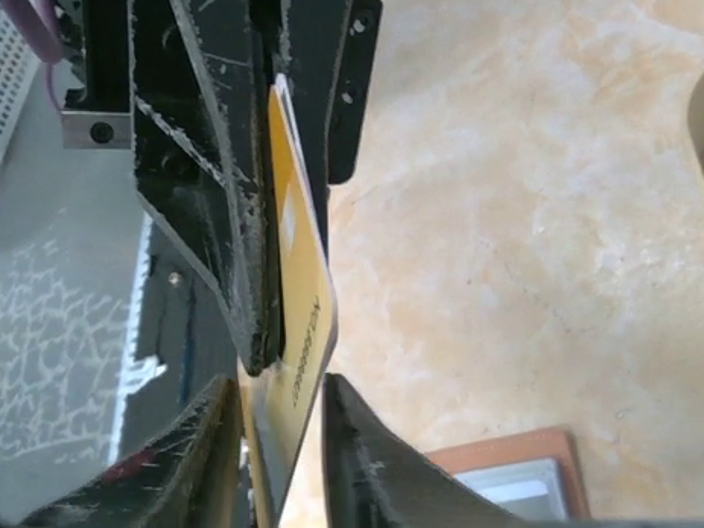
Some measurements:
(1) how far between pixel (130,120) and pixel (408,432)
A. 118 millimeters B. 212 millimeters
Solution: B. 212 millimeters
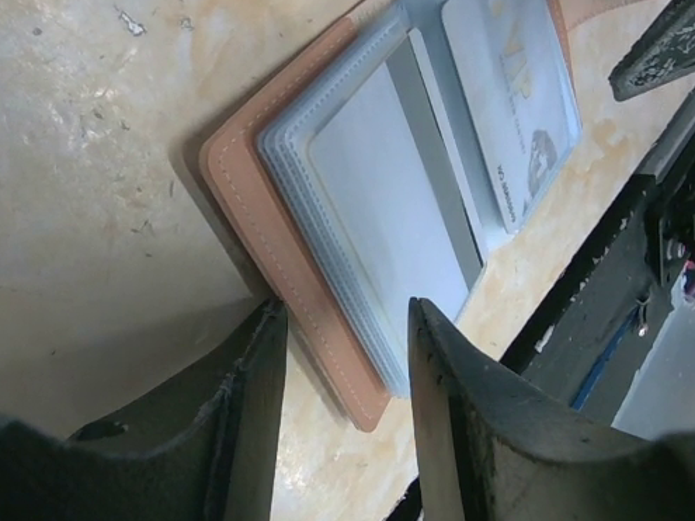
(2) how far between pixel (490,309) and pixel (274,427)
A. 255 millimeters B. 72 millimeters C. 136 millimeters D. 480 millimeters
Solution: C. 136 millimeters
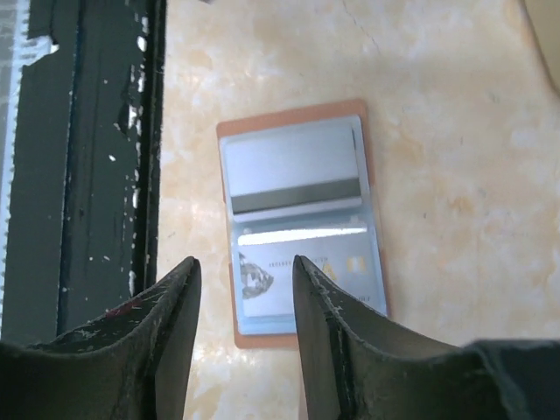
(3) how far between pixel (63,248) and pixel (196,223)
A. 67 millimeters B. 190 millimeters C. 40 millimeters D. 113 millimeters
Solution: D. 113 millimeters
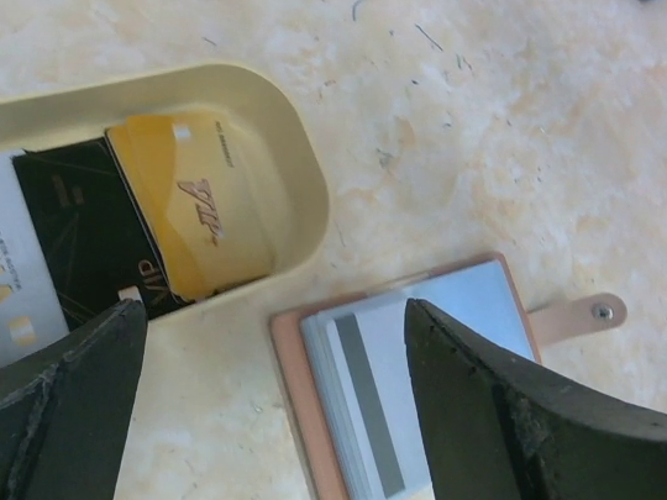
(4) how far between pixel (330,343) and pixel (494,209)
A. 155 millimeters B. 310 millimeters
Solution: A. 155 millimeters
